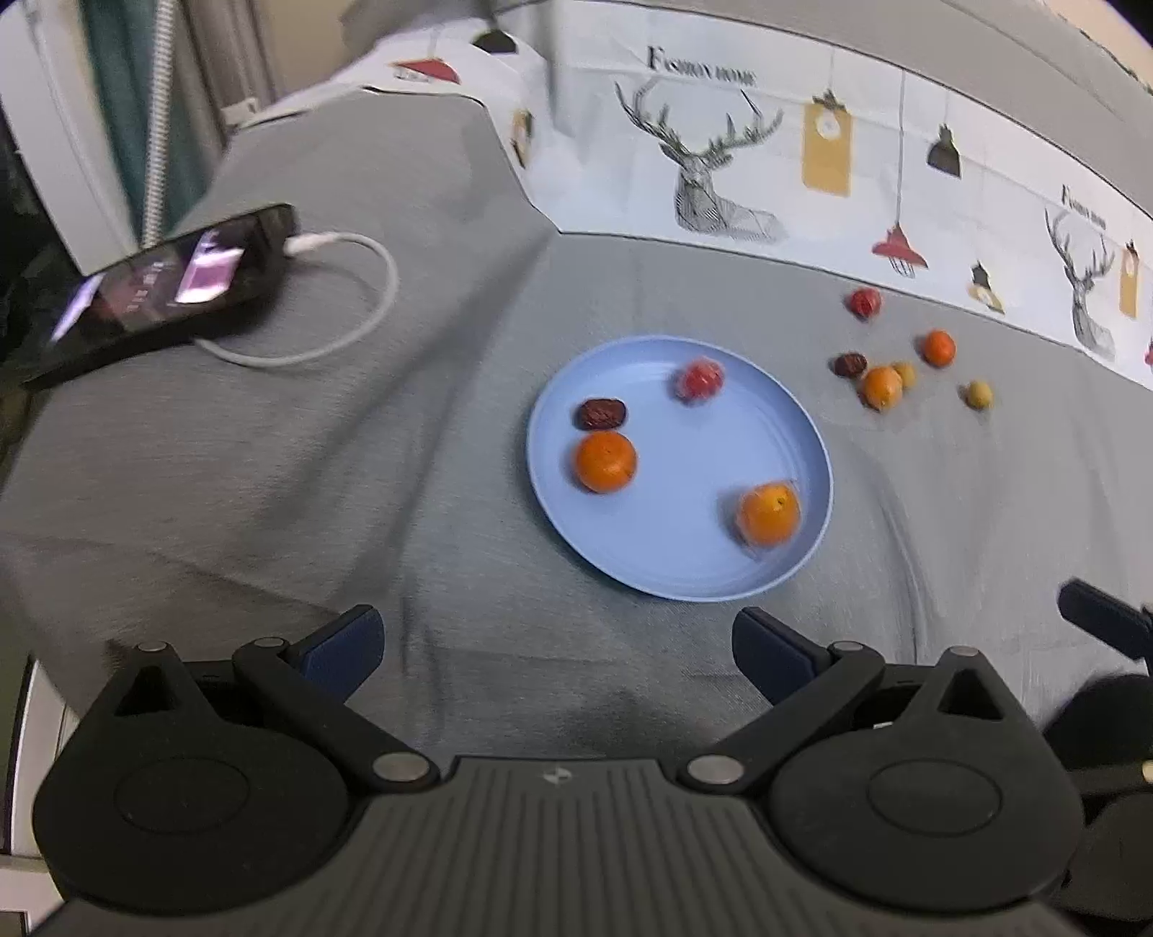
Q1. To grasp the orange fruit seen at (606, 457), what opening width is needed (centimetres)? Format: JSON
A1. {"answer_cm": 3.8}

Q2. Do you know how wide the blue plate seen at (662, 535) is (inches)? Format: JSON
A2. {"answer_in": 7.9}

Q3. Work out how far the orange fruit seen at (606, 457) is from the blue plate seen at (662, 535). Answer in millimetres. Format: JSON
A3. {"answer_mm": 58}

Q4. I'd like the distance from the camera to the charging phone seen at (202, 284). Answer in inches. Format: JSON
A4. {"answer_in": 7.1}

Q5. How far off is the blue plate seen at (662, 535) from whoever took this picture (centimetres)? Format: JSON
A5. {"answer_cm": 32.0}

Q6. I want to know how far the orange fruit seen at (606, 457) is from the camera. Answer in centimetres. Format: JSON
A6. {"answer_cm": 31.6}

